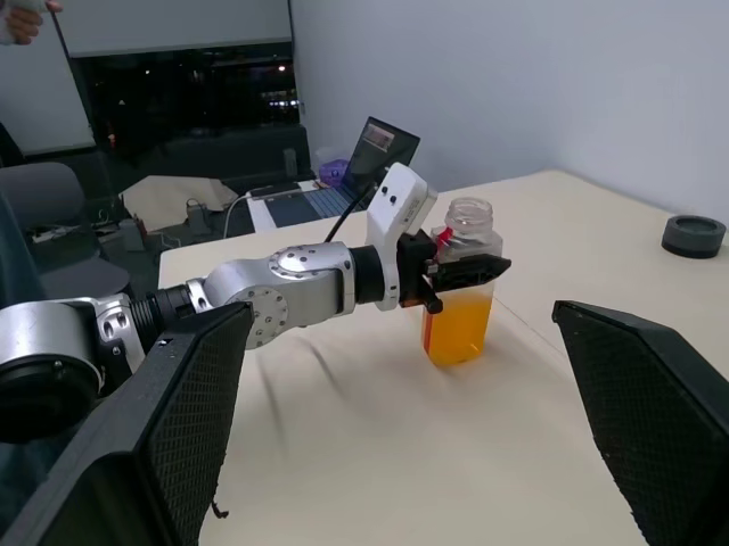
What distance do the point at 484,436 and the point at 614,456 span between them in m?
0.287

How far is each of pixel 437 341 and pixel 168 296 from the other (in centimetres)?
23.0

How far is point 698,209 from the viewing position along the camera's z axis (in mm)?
604

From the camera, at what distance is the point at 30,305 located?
0.269 metres

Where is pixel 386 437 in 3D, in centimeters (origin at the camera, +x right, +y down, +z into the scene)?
(2.1, 13.0, 35.2)

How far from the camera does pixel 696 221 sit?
0.548 metres

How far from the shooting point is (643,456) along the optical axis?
72 mm

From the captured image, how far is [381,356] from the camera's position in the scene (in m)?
0.430

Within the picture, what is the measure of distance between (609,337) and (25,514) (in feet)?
0.298

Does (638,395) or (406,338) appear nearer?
(638,395)

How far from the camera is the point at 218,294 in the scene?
308 millimetres

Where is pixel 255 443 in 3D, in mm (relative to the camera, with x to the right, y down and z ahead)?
(-83, 136, 356)

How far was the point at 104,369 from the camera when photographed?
28.5 centimetres

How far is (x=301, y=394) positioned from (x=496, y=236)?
0.710 ft

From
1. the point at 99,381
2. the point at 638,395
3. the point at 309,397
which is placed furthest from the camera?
the point at 309,397

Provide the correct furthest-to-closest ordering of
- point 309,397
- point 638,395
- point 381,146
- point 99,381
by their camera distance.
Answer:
1. point 381,146
2. point 309,397
3. point 99,381
4. point 638,395

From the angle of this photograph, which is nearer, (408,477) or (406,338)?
(408,477)

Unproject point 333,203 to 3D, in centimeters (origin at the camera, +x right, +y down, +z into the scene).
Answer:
(-5.8, -15.0, 97.3)

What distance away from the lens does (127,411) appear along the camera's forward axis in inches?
2.39

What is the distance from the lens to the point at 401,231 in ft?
1.074

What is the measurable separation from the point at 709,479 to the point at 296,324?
287 millimetres

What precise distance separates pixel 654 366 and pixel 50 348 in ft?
0.940

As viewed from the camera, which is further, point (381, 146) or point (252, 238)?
point (381, 146)
